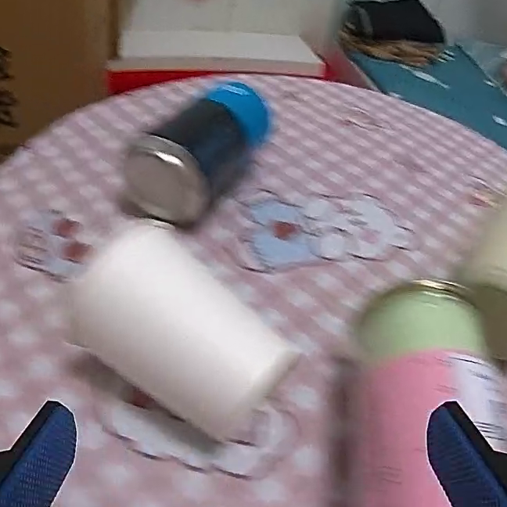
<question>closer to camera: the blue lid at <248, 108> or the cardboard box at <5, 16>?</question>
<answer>The blue lid is closest.</answer>
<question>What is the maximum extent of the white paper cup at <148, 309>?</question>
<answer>My estimate is 3.5 inches.</answer>
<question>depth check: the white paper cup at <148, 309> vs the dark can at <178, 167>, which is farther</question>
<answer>Farther: the dark can</answer>
